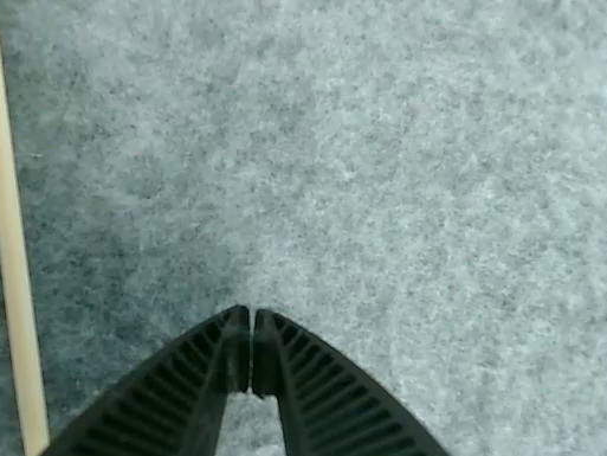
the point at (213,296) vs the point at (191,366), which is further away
The point at (213,296), it's more distant.
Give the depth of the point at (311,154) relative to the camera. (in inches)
Close to 6.0 in.
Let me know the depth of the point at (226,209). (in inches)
I'd say 5.7 in.
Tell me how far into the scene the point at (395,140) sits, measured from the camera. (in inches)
Somewhere near 6.3 in.
